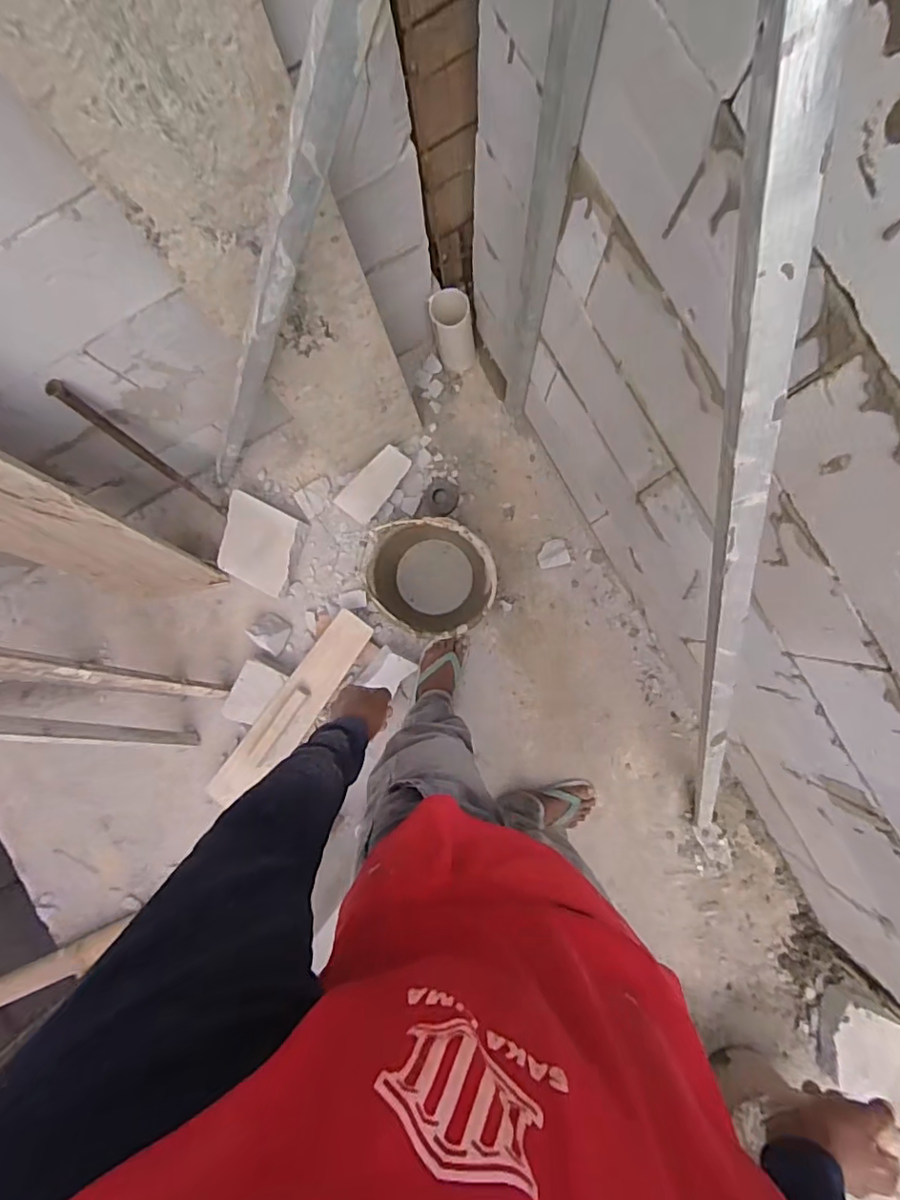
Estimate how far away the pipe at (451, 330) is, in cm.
131.9
